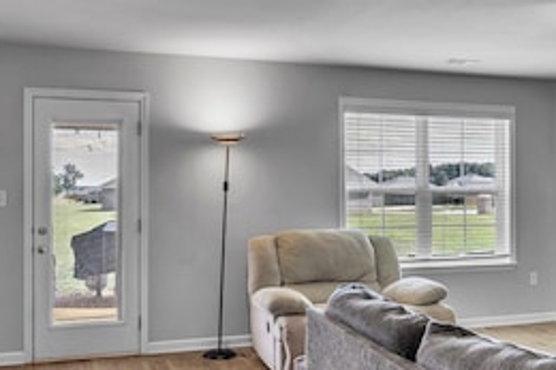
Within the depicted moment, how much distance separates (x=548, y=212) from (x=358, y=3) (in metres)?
3.68

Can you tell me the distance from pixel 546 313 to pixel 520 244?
0.74 m

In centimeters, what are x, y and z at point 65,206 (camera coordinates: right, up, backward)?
(-162, -16, -486)

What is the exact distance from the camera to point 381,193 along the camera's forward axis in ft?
19.3

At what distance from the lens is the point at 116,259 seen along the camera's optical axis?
4.97 meters

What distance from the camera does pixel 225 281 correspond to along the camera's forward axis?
5.26 m

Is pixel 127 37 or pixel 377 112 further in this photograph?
pixel 377 112

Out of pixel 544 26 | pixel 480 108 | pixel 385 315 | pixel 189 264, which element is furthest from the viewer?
pixel 480 108

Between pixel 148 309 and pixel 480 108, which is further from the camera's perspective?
pixel 480 108

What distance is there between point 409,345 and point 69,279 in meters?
3.40

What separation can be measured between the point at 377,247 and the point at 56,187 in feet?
8.50

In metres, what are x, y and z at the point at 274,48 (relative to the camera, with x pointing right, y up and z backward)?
(-0.03, 1.04, -4.91)

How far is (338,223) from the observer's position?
5611 millimetres

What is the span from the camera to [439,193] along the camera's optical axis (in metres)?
6.10

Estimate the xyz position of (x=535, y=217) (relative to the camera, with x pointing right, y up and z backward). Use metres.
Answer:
(2.51, -0.31, -6.37)

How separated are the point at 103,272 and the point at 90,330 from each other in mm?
446

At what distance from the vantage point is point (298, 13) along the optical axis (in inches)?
156

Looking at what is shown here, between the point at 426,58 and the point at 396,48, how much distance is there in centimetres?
53

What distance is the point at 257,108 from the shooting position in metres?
5.39

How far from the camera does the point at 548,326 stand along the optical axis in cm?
620

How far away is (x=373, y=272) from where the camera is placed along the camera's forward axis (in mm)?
5205

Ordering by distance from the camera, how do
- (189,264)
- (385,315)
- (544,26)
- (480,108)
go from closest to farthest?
(385,315)
(544,26)
(189,264)
(480,108)
